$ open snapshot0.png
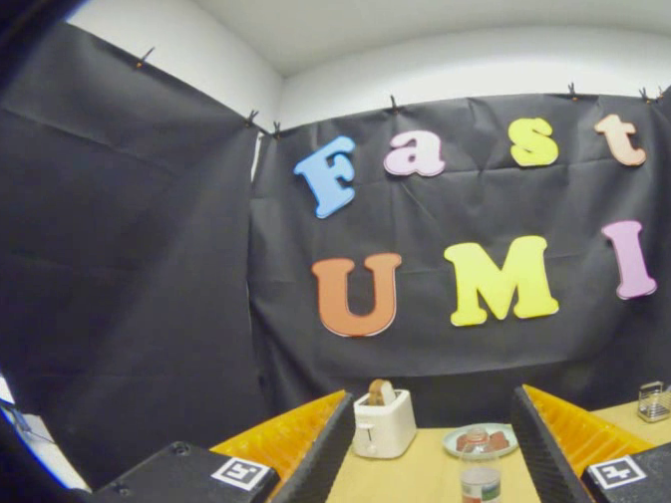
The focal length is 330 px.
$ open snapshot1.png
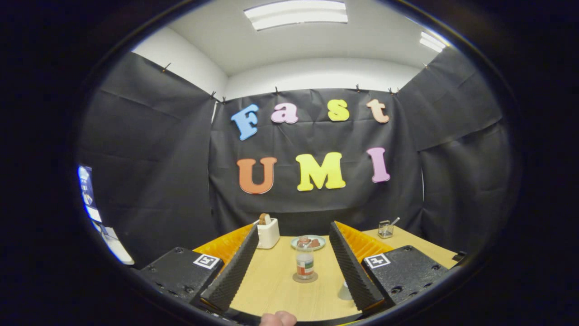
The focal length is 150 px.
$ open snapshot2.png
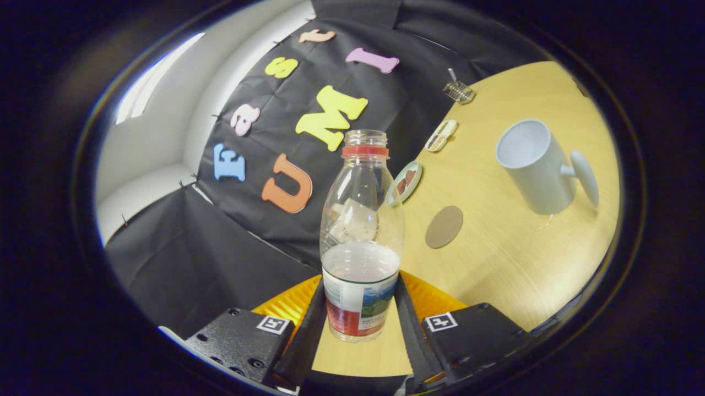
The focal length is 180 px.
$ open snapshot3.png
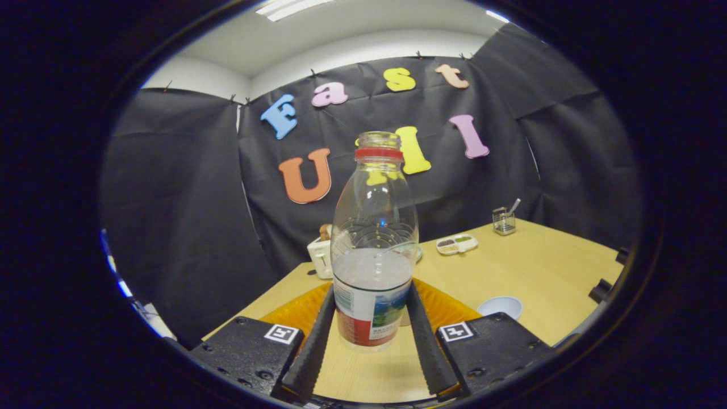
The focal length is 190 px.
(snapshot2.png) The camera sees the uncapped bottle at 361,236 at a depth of 98 millimeters.
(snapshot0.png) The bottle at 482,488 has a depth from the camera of 302 millimeters.
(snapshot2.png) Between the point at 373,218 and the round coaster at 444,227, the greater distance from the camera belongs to the round coaster at 444,227.
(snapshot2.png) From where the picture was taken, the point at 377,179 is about 101 millimeters away.
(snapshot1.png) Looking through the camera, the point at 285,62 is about 1676 millimeters away.
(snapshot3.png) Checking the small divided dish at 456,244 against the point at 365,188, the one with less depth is the point at 365,188.
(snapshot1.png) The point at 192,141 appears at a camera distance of 1011 millimeters.
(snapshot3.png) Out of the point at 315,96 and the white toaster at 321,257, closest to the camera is the white toaster at 321,257.
